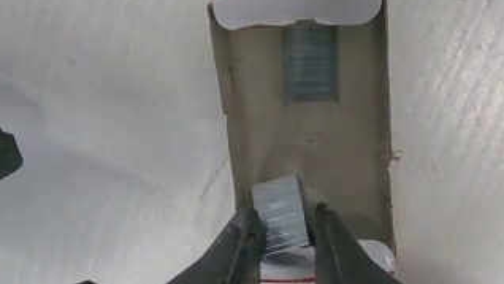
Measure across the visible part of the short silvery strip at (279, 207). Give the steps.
Actual span ~ 1.6 cm
Opposite edges: (273, 182), (290, 248)
Span in the image = sqrt((290 - 273)**2 + (248 - 182)**2) = 68 px
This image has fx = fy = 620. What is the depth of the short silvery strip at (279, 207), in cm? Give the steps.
Depth = focal length * actual span / span in the image = 620 * 1.6 / 68 = 14.6 cm
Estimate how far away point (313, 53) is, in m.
0.147
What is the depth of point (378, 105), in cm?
15.0
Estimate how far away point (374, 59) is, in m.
0.146
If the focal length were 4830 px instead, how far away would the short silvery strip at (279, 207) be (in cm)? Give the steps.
Depth = focal length * actual span / span in the image = 4830 * 1.6 / 68 = 113.6 cm
